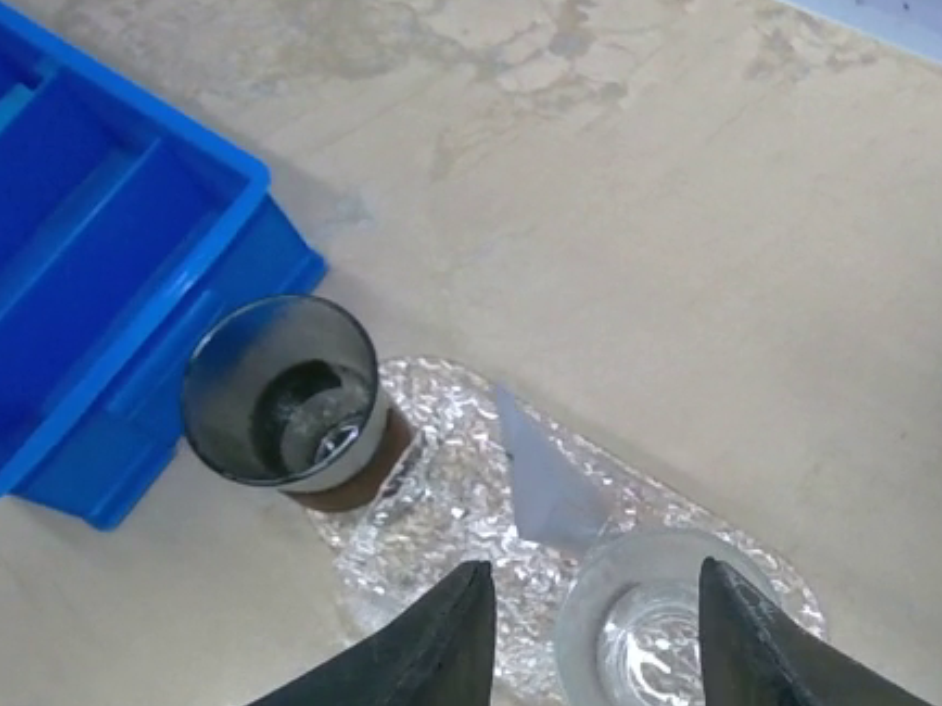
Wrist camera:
The width of the cup at (291, 413) is 95 millimetres.
